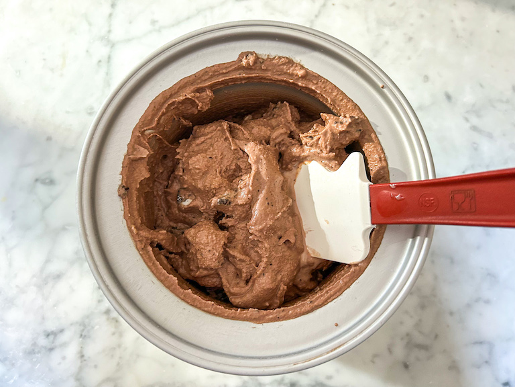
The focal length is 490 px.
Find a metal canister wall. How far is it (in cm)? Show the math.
Position in the image: (206, 327)
Endpoints: (212, 367), (292, 26)
Apparent size = sqrt((292 - 212)^2 + (367 - 26)^2) = 350 px
Actual size: about 18.8 cm
Depth = focal length * actual size / apparent size = 490 * 18.8 / 350 = 26.3 cm
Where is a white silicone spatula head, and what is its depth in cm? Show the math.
Position in the image: (335, 209)
Endpoints: (331, 172), (342, 262)
Apparent size = sqrt((342 - 331)^2 + (262 - 172)^2) = 91 px
Actual size: about 5.1 cm
Depth = focal length * actual size / apparent size = 490 * 5.1 / 91 = 27.5 cm
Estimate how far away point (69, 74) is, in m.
0.368
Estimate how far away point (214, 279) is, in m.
0.302
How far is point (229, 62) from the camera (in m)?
0.274
